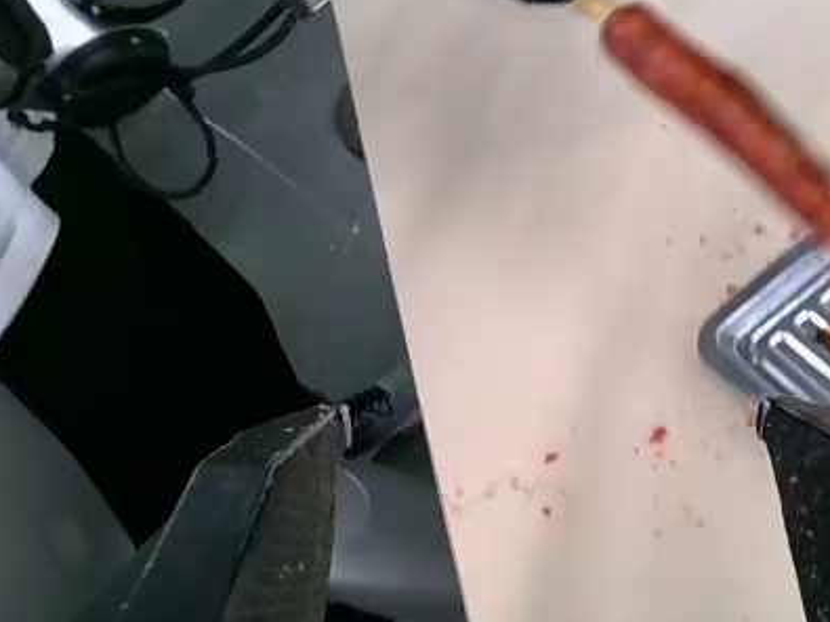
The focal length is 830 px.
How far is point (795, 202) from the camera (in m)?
0.203
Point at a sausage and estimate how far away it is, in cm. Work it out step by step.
Location: (679, 74)
Opposite edges: (719, 143), (759, 97)
Size in the image = √((759 − 719)² + (143 − 97)²) = 61 px
True size ≈ 1.4 cm
Depth = focal length × true size ÷ size in the image = 830 × 1.4 ÷ 61 = 19.0 cm
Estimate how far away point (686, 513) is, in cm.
28.4
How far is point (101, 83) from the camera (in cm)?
36.5
